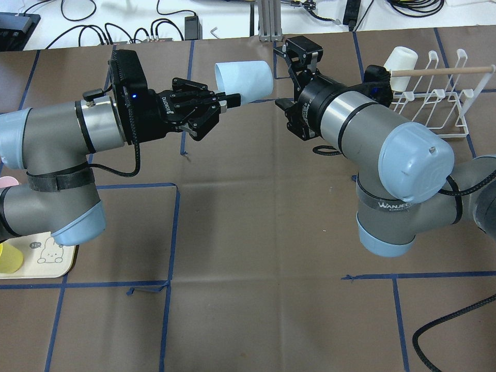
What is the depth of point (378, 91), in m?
0.499
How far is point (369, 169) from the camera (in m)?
0.399
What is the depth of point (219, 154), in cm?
92.5
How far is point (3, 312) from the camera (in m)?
0.792
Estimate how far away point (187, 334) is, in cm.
75.0
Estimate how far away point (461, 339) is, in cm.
72.0
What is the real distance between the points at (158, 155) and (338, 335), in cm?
60.9
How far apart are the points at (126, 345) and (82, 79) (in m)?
0.751
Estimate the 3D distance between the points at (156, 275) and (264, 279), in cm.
24.3
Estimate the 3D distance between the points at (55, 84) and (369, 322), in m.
1.052
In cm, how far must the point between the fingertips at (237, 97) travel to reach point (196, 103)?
7.5
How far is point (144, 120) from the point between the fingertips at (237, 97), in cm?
15.5
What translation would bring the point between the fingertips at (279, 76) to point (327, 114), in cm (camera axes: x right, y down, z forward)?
5.5, 9.4, -15.3
